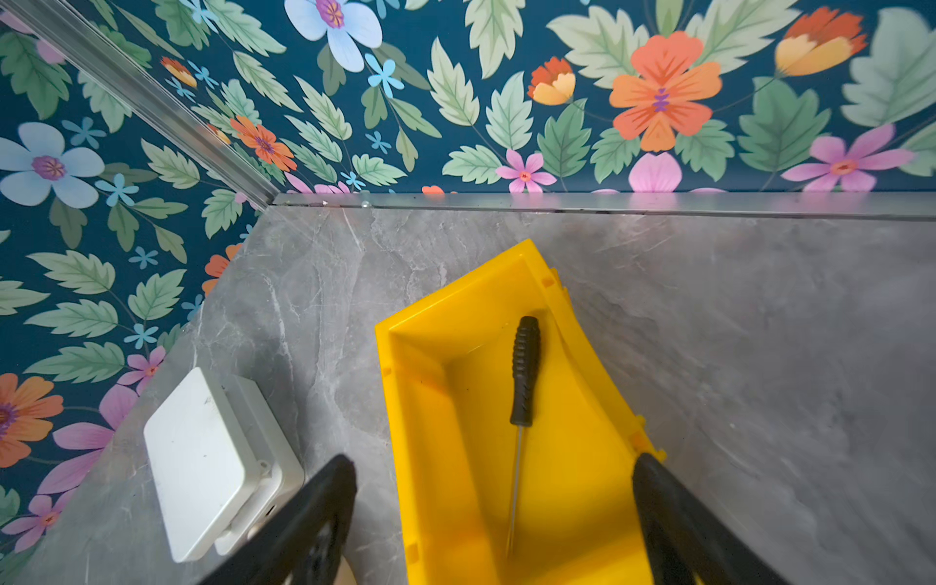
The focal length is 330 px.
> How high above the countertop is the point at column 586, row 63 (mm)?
around 107 mm
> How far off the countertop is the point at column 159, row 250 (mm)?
around 51 mm
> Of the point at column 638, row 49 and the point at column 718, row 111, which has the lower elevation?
the point at column 718, row 111
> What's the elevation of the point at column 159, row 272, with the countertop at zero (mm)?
around 35 mm
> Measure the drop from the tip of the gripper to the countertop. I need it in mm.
around 149 mm
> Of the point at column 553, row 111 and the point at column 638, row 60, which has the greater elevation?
the point at column 638, row 60
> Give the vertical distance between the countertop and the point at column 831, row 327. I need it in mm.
around 0 mm
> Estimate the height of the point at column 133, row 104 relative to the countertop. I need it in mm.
around 171 mm
